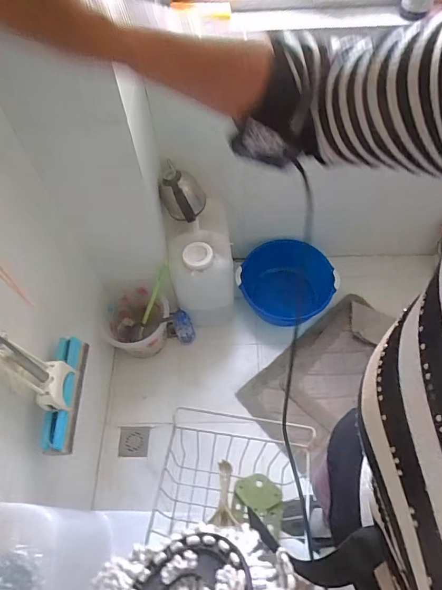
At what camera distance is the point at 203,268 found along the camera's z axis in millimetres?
1246

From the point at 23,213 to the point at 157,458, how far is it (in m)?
0.906

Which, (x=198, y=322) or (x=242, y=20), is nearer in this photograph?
(x=242, y=20)

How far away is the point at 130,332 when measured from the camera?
1.485 metres

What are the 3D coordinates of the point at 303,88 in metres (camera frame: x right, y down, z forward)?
(0.071, -0.177, 0.345)

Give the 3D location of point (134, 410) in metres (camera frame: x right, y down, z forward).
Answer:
(-0.305, 0.405, 1.411)

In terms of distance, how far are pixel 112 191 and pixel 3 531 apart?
33.46 inches

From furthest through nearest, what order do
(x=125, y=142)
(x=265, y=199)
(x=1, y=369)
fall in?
(x=265, y=199) > (x=125, y=142) > (x=1, y=369)

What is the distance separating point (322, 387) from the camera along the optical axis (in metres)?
1.425

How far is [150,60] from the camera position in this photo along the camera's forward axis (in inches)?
12.36

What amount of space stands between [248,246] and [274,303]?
1.145ft

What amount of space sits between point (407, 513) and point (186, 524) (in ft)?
2.413

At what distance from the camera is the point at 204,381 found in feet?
4.849

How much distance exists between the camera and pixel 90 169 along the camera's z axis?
1046 mm

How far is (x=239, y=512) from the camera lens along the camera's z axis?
87.1cm

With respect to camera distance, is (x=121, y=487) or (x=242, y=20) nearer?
(x=242, y=20)

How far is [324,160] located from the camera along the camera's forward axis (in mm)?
404

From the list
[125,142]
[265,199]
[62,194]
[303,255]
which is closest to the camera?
[125,142]

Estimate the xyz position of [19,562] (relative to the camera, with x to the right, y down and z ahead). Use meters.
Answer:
(-0.302, 0.400, 0.600)

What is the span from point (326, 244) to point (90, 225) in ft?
3.017

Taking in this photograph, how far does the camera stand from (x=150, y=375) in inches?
57.03

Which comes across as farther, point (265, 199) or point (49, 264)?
point (265, 199)

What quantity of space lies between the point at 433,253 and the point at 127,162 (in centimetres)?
133.1
